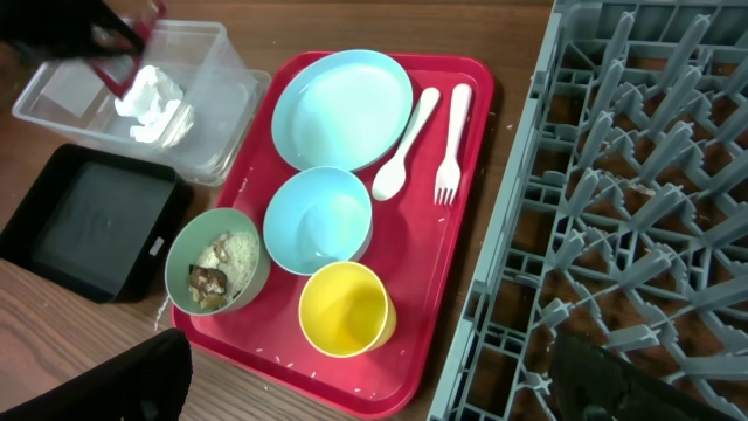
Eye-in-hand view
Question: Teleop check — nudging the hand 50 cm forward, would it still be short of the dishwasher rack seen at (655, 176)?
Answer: Nope

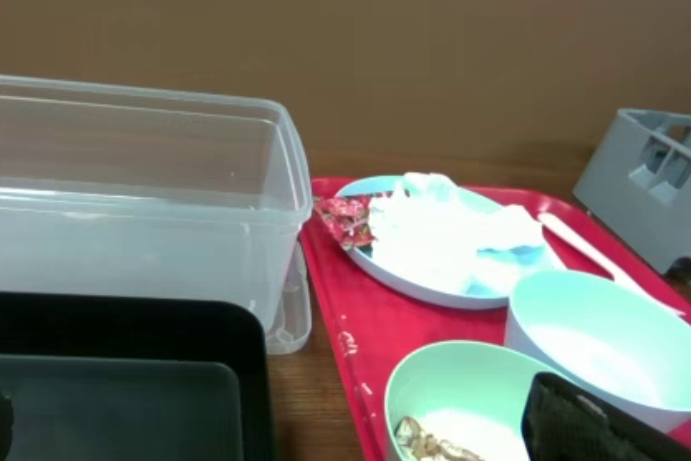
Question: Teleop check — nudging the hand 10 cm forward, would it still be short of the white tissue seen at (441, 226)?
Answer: Yep

